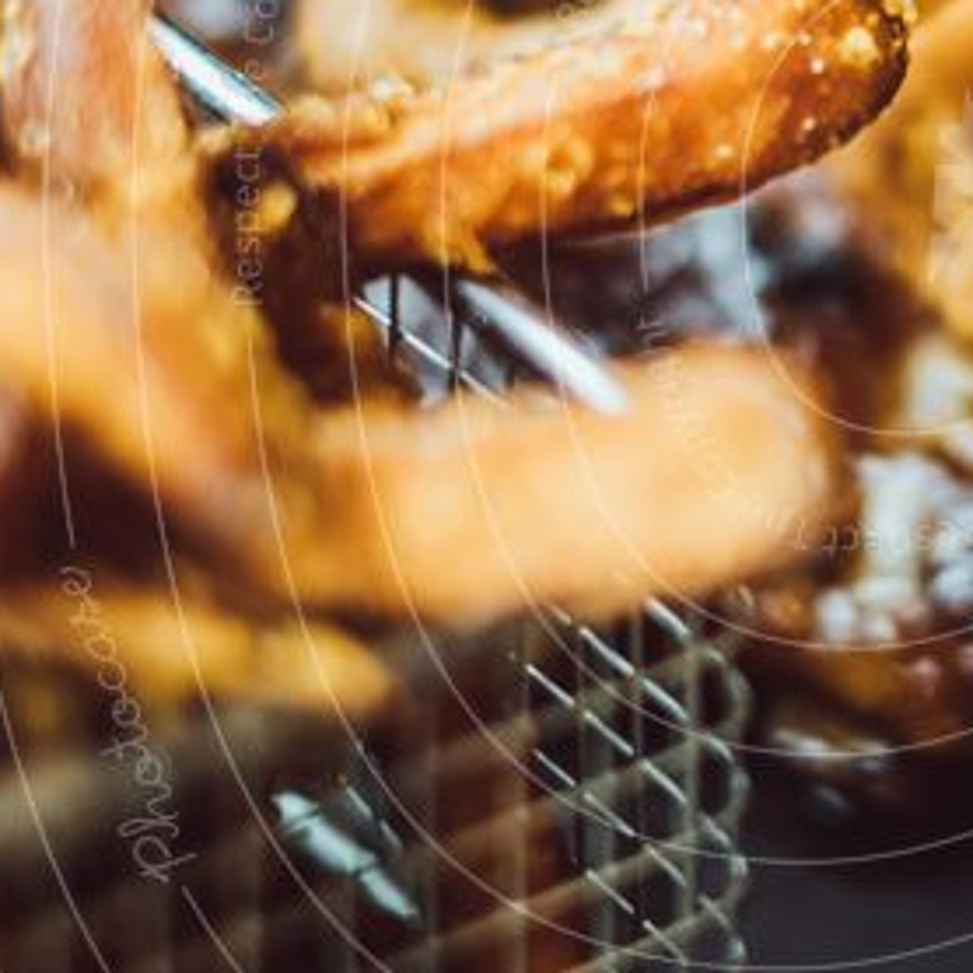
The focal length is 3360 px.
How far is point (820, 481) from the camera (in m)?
0.314
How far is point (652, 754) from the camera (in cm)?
30.8
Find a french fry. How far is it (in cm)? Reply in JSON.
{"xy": [596, 117], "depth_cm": 28.3}
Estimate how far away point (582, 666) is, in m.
0.298
